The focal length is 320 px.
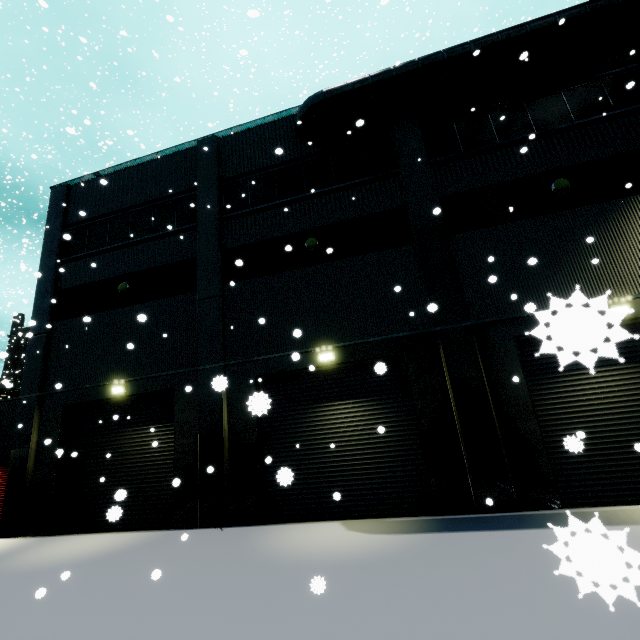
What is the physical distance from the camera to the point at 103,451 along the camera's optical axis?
11797mm

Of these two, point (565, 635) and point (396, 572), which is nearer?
point (565, 635)

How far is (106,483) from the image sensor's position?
11.4 metres

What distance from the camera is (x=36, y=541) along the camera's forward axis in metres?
10.4

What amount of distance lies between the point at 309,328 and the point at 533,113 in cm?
1053

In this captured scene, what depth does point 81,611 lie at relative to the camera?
5684mm

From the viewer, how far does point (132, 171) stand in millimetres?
14773

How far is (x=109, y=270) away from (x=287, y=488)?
37.3 feet

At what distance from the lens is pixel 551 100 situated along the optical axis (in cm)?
1082

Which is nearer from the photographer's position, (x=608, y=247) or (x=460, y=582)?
(x=460, y=582)

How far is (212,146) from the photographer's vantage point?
13648mm

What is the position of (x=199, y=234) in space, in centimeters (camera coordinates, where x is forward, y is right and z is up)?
(1259, -474, 336)

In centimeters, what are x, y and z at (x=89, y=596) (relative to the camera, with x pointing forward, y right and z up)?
(620, -447, -536)

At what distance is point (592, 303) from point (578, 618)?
5.63m

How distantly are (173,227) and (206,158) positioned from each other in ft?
10.7

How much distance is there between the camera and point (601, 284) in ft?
29.3

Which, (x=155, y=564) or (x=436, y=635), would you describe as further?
(x=155, y=564)

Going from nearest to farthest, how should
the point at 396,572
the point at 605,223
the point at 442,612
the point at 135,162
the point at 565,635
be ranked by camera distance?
the point at 565,635, the point at 442,612, the point at 396,572, the point at 605,223, the point at 135,162

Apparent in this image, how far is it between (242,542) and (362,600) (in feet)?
14.0

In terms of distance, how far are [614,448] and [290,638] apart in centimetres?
892

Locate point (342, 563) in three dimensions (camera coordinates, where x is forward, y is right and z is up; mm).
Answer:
(6309, 444, -4800)

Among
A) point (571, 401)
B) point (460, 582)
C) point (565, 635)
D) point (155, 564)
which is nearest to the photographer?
point (565, 635)

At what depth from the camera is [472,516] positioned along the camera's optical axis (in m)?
8.01
